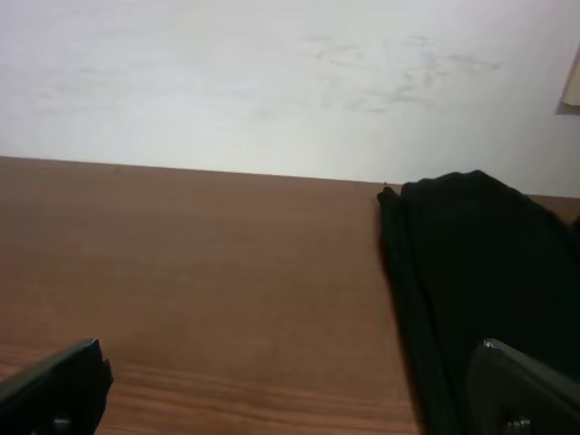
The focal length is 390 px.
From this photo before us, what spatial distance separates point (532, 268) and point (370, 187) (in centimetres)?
25.6

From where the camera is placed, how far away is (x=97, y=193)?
0.548m

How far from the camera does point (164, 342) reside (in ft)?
1.045

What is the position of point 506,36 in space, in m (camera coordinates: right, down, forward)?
(0.287, -0.239, 0.514)

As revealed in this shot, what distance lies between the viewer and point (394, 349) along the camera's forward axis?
12.69 inches

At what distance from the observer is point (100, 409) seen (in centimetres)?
9.4

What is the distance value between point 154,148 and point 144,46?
15.2 centimetres

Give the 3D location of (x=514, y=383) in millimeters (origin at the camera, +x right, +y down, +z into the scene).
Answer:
(45, 33, 78)

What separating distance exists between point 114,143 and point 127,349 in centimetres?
41.9

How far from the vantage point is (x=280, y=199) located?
55.6 cm

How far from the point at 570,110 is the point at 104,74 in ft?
2.222

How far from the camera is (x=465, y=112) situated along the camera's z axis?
565 millimetres

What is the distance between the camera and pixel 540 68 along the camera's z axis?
528 millimetres

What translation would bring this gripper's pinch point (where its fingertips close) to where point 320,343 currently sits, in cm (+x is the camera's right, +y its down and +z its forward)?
(2.6, 7.0, 22.9)

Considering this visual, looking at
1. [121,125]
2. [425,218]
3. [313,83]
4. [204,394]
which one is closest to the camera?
[204,394]

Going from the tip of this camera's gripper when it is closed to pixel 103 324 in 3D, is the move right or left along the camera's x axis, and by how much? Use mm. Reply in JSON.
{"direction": "left", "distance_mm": 159}

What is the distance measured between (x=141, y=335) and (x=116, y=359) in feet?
0.091

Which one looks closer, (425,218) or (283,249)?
(283,249)

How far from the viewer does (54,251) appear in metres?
0.424

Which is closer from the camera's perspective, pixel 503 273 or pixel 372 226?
pixel 503 273

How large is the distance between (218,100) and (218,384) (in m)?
0.424

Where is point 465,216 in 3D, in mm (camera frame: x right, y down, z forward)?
(218, -1, 487)

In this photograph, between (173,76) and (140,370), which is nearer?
(140,370)

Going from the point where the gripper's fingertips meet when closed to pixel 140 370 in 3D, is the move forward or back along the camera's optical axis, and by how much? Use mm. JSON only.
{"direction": "forward", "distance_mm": 199}

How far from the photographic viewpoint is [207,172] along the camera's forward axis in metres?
0.633

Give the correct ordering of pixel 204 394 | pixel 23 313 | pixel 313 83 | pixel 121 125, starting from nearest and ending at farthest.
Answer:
pixel 204 394
pixel 23 313
pixel 313 83
pixel 121 125

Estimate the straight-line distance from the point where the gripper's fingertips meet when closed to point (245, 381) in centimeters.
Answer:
21.5
